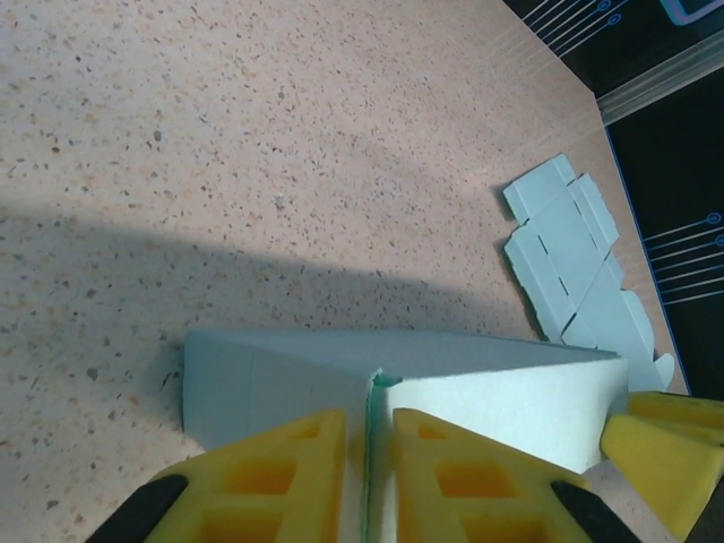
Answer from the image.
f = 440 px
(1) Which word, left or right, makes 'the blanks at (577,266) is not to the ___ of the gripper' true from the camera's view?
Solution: left
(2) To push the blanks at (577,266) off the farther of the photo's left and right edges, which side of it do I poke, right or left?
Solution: right
